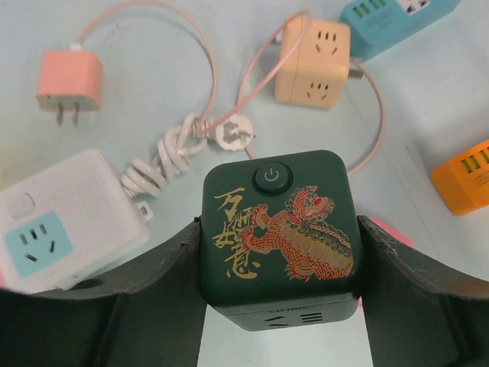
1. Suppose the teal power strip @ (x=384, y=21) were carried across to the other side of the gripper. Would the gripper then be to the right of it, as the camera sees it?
yes
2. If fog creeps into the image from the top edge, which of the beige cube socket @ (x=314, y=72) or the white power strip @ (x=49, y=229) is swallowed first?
the beige cube socket
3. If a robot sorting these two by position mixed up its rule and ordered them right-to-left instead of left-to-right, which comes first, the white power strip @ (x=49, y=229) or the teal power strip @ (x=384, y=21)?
the teal power strip
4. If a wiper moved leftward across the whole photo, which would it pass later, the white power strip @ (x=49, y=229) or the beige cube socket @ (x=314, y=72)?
the white power strip
